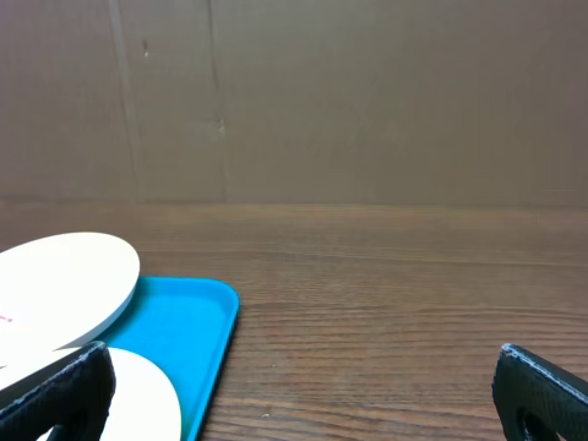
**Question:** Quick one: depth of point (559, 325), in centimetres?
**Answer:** approx. 36.0 centimetres

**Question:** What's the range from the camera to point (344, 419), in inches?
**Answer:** approx. 11.2 inches

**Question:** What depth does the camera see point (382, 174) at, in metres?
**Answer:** approx. 0.597 metres

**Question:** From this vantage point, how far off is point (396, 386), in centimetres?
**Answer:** approx. 30.7 centimetres

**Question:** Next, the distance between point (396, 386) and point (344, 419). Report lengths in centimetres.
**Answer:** approx. 5.1 centimetres

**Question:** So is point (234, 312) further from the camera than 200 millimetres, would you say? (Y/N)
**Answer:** Y

